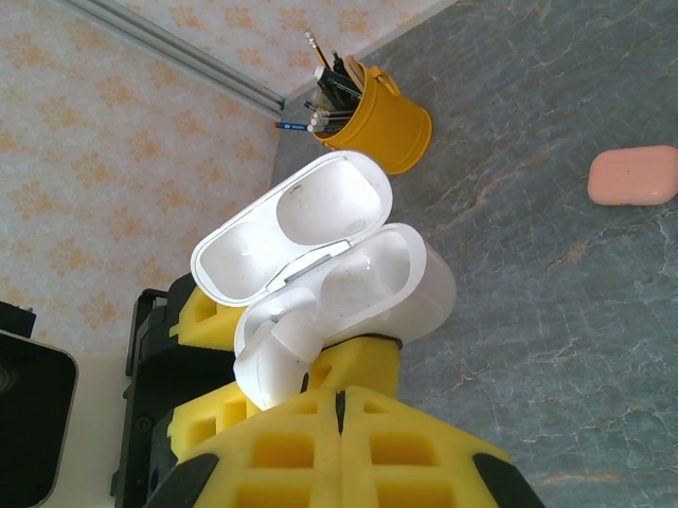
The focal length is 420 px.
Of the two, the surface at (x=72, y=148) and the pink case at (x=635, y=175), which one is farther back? The surface at (x=72, y=148).
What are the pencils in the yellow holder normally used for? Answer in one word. Writing
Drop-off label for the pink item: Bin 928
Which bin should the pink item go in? Bin 928
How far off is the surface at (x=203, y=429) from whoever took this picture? I'd say 11.1cm.
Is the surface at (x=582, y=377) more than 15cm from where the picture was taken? Yes
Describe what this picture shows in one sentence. Yellow gripper fingers are close to an open white case on a grey marbled surface, with a yellow bucket-shaped holder and a small pink item nearby.
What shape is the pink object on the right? A rounded rectangle
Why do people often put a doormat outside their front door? It lets people wipe dirt off their shoes before they come inside.
